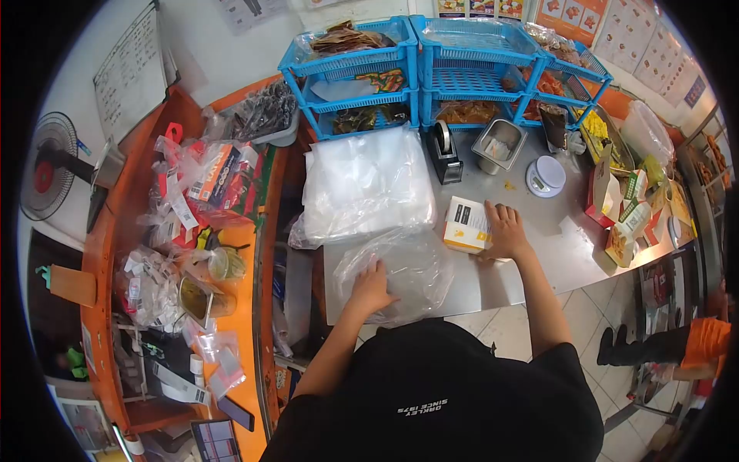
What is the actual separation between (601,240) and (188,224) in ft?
4.31

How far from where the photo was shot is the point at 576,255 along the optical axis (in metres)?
0.50

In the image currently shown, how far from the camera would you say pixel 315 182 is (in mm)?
575

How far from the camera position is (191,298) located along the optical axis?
20.29 inches

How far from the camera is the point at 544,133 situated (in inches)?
23.27

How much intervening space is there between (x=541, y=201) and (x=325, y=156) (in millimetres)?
630

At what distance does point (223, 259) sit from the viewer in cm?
52.9

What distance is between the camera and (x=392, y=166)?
21.93 inches

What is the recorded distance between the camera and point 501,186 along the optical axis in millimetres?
596

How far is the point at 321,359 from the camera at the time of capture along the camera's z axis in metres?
0.37

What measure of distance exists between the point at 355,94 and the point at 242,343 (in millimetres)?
779

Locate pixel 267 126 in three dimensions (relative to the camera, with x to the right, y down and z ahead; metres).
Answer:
(-0.369, -0.369, 0.639)

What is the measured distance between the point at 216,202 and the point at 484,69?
2.906 feet

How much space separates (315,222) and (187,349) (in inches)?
28.49

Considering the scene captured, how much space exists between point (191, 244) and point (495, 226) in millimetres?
939

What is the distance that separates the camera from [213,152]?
1.710 feet

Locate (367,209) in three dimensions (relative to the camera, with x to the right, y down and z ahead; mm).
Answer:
(-32, -71, 537)

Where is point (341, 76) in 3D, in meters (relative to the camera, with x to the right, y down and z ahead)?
(-0.124, -0.505, 0.596)
